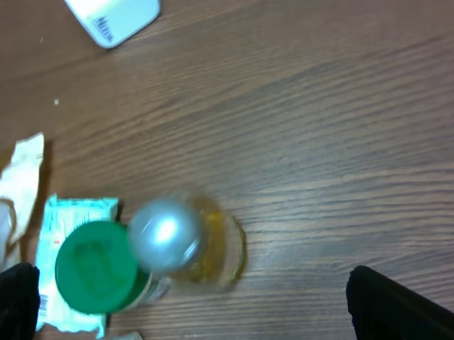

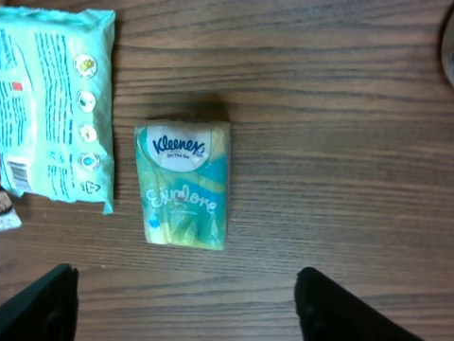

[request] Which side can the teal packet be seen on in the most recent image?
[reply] Left.
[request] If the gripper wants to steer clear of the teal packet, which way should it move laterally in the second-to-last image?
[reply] Right.
